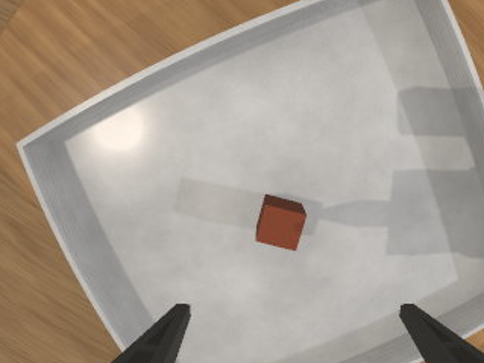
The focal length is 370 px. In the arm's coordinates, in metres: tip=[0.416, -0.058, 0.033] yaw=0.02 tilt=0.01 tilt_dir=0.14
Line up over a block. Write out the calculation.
Block: pixel (279, 222)
Spot straight below the gripper: (282, 227)
Error right in the picture ~ -0.002 m
Error up in the picture ~ 0.003 m
Picture right, in the arm's axes = (cos(yaw), sin(yaw)) = (cos(0.02), sin(0.02)) = (1.000, 0.020)
Picture up, in the arm's axes = (-sin(yaw), cos(yaw)) = (-0.020, 1.000)
Move = error right * picture right + error up * picture up = -0.002 * (1.000, 0.020) + 0.003 * (-0.020, 1.000) = (-0.002, 0.003) m
New position = tip + move = (0.416, -0.058) + (-0.002, 0.003) = (0.414, -0.055) m
Distance to move = sqrt((-0.002)**2 + 0.003**2) = 0.004 m
Lined up before the move (within 0.02 m)? 0.004 < 0.02, so yes
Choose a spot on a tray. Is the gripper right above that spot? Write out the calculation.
Tray: pixel (320, 140)
Spot straight below the gripper: (282, 227)
Error right in the picture ~ 0.024 m
Error up in the picture ~ 0.047 m
Picture right, in the arm's axes = (cos(yaw), sin(yaw)) = (cos(0.02), sin(0.02)) = (1.000, 0.020)
Picture up, in the arm's axes = (-sin(yaw), cos(yaw)) = (-0.020, 1.000)
Move = error right * picture right + error up * picture up = 0.024 * (1.000, 0.020) + 0.047 * (-0.020, 1.000) = (0.023, 0.047) m
New position = tip + move = (0.416, -0.058) + (0.023, 0.047) = (0.439, -0.011) m
Distance to move = sqrt(0.023**2 + 0.047**2) = 0.052 m
Lined up (within 0.02 m)? 0.052 >= 0.02, so no
